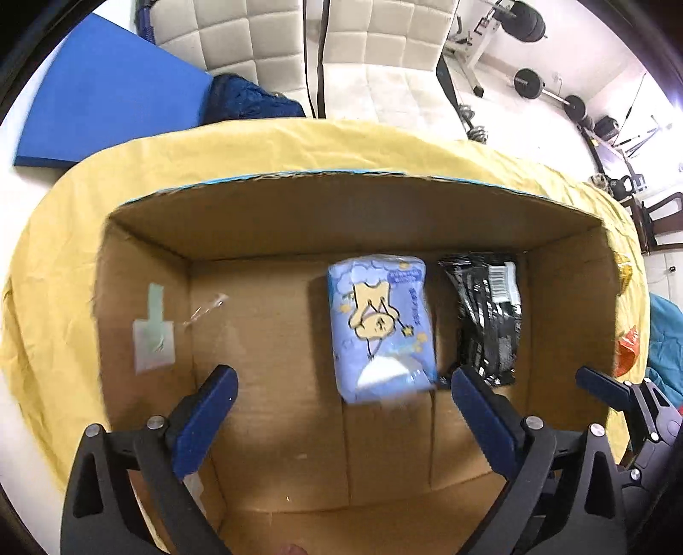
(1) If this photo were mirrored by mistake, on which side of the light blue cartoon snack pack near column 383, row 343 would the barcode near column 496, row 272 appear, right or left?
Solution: left
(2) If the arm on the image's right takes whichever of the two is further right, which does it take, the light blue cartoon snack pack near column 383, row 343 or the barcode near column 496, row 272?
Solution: the barcode
